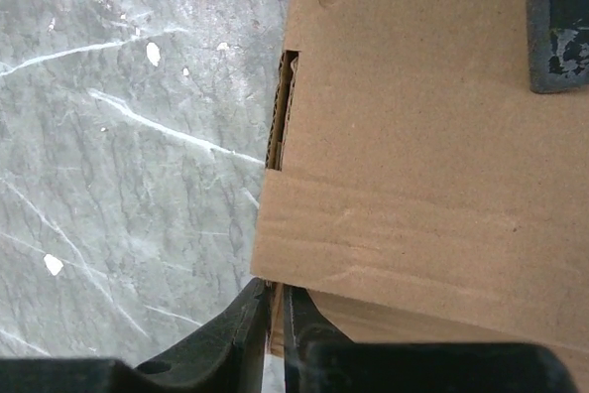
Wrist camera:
sideways move to the box at pixel (481,213): Right: 5.2 centimeters
measured depth of the box at pixel (481,213): 10.5 centimeters
